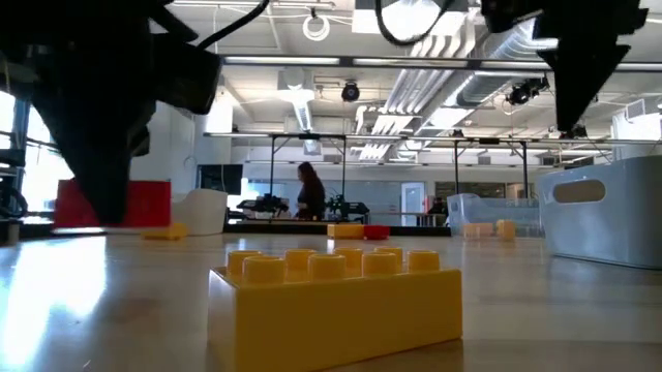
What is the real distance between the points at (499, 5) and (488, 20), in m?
0.026
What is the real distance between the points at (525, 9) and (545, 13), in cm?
7.0
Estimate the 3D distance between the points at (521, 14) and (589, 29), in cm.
8.8
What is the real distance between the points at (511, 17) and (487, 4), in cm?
2.7
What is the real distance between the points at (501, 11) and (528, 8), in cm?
2.5
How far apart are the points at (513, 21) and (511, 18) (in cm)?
0.3
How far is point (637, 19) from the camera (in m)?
0.207
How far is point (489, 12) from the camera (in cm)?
29.4
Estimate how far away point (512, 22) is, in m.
0.301
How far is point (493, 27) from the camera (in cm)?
31.1
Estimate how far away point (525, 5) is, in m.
0.285
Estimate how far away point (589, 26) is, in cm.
22.0
